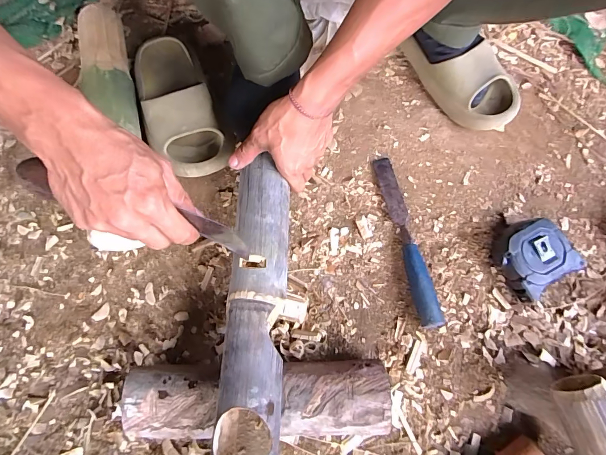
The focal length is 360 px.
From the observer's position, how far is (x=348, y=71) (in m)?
0.34

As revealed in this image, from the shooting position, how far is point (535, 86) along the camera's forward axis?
21.17 inches

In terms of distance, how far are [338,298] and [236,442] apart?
19.0 cm

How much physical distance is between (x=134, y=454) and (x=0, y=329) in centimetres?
23.2

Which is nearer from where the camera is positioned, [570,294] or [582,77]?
[570,294]

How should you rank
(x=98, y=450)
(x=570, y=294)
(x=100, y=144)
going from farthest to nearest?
(x=570, y=294) → (x=98, y=450) → (x=100, y=144)

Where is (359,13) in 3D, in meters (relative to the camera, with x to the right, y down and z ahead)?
(0.050, -0.189, 0.315)

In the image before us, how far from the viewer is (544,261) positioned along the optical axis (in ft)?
1.35

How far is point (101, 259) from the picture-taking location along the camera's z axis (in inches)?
18.38

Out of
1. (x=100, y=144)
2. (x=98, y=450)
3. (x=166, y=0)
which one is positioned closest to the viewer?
(x=100, y=144)

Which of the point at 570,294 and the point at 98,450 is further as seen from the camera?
the point at 570,294

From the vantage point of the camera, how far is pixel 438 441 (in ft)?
1.29

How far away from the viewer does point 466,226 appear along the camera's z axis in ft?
1.53

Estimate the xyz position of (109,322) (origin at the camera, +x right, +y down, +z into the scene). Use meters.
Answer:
(-0.241, 0.118, 0.444)

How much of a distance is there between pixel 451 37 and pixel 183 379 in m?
0.54

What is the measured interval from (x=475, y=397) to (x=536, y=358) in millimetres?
83

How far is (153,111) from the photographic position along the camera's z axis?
0.48m

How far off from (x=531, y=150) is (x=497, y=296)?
8.65 inches

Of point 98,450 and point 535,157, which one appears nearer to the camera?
point 98,450

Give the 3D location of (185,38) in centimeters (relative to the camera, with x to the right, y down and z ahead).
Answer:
(-18.4, -29.5, 55.7)

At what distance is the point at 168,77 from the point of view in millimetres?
519

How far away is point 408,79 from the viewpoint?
54.7cm

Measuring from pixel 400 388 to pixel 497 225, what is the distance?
242 millimetres
